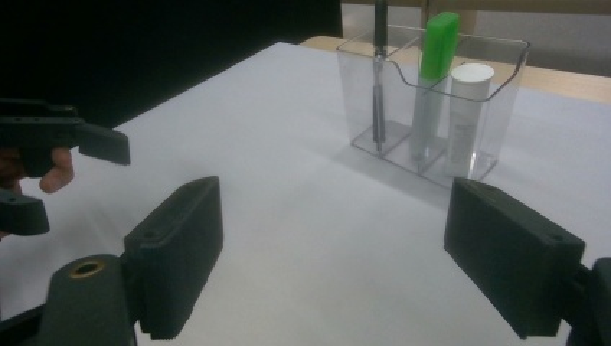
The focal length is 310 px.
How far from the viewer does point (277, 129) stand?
1.240 feet

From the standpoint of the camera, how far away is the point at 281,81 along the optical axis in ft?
1.552

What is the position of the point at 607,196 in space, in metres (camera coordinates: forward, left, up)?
(0.226, -0.219, -0.017)

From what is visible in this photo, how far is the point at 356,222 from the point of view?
251 mm

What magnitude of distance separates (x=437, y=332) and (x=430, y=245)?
0.060 meters

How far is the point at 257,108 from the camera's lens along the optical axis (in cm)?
42.4

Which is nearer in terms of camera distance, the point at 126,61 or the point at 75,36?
the point at 75,36

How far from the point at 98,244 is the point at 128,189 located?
0.072 meters

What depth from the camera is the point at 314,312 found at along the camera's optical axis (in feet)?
0.670

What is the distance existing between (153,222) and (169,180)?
29.3 centimetres

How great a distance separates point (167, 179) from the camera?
1.127 ft

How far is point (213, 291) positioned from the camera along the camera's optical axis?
0.230 metres

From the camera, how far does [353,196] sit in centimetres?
27.3

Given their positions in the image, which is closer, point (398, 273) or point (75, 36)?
point (398, 273)

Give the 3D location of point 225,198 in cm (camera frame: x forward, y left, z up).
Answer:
(30.4, 7.7, -2.4)

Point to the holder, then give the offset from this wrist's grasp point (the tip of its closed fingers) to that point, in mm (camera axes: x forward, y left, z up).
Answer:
(503, 65), offset (112, -134, 84)

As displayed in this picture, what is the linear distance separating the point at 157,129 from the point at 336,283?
0.343 m

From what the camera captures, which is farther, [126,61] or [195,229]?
[126,61]
